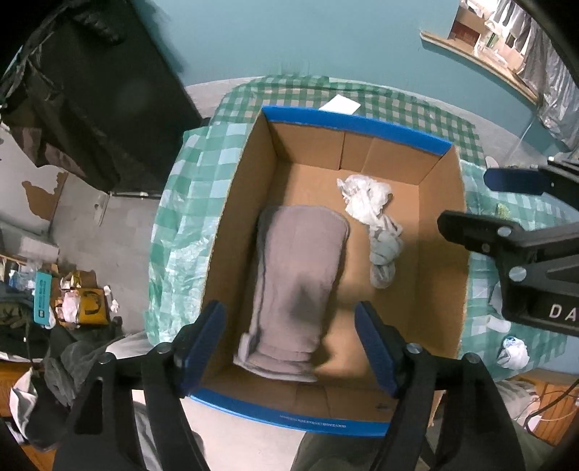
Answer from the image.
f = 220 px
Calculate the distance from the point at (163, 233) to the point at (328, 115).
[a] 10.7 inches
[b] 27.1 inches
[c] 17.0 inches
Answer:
[a] 10.7 inches
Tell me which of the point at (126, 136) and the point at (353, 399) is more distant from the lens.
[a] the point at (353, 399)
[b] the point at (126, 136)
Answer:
[b] the point at (126, 136)
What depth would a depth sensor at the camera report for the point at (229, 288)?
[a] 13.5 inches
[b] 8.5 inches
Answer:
[b] 8.5 inches
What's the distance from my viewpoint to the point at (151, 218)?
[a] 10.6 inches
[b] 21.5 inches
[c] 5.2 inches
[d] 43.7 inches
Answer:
[d] 43.7 inches
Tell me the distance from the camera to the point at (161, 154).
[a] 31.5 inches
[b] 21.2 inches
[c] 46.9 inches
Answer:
[a] 31.5 inches
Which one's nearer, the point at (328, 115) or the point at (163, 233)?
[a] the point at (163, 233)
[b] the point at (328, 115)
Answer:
[b] the point at (328, 115)
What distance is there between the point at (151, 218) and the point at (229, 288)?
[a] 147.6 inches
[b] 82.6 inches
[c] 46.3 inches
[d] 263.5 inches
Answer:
[c] 46.3 inches
